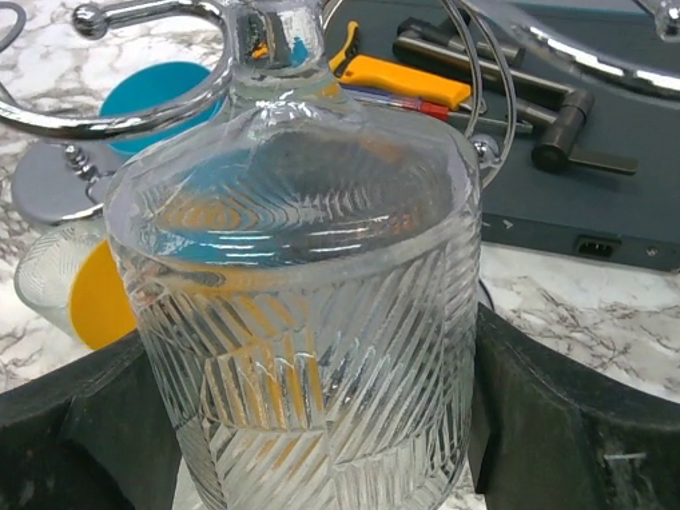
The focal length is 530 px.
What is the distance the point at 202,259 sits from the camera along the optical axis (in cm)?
7.2

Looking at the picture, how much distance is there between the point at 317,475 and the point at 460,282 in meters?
0.041

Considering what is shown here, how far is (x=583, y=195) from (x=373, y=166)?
1.272 ft

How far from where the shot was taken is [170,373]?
9.0 centimetres

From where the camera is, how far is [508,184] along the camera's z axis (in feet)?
1.401

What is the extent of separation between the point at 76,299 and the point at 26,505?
0.224 metres

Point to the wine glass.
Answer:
(302, 361)

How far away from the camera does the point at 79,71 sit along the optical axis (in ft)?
2.083

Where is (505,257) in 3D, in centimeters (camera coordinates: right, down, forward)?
(14.1, 0.2, 44.2)

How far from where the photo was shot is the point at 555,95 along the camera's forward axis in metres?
0.452

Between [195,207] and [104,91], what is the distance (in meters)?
0.619

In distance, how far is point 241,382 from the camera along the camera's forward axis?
0.264 feet

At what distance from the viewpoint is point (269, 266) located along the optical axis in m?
0.070

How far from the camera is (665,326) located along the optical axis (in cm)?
39.6

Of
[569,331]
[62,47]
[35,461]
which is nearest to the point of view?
[35,461]

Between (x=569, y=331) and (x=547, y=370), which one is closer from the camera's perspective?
(x=547, y=370)

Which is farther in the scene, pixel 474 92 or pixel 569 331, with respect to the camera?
pixel 474 92

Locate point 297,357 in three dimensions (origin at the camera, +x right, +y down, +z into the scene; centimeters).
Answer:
(-0.6, 1.5, 7.8)
